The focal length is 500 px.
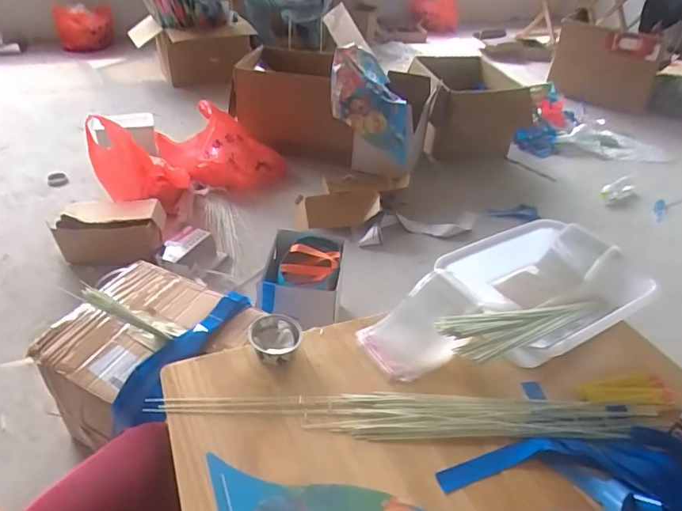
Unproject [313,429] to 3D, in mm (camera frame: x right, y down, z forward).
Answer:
(-39, 239, 681)

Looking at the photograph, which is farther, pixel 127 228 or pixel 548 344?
pixel 127 228

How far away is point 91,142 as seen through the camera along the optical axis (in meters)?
2.022

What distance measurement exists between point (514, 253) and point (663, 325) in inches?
48.06

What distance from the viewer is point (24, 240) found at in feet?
5.953

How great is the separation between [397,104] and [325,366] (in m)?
1.604

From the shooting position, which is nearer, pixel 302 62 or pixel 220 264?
pixel 220 264

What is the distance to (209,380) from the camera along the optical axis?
74.2cm

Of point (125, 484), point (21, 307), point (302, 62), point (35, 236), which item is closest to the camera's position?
point (125, 484)

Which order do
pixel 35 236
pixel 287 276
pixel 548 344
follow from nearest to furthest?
pixel 548 344, pixel 287 276, pixel 35 236

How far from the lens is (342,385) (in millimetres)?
747

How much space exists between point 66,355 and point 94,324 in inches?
3.74

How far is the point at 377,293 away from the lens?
5.346ft

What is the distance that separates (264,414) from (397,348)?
0.241 meters

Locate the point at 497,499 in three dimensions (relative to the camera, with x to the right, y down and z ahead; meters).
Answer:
(0.193, 0.303, 0.621)

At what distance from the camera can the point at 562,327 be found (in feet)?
2.592

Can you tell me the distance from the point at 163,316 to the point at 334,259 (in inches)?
20.42

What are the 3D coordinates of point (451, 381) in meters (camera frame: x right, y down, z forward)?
(0.167, 0.191, 0.756)

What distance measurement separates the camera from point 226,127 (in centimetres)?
231.7

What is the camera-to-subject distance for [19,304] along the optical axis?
1618mm

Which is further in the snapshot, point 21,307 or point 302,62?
point 302,62

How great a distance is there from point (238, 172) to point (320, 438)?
1.703 metres

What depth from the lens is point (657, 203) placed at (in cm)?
232.6
